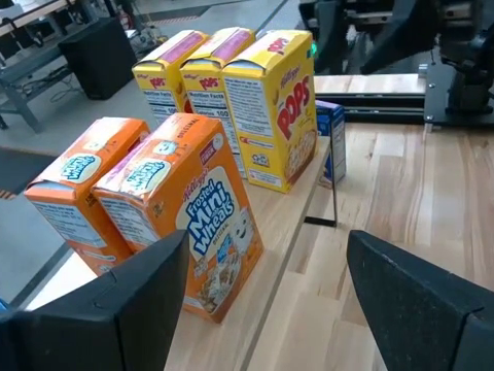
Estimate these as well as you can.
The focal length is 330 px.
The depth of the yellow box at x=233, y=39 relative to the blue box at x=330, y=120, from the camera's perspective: closer.
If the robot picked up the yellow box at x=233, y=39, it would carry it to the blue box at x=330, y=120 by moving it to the right in the frame.
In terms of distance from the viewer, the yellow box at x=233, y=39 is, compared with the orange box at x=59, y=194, farther.
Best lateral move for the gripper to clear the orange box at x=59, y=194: right.
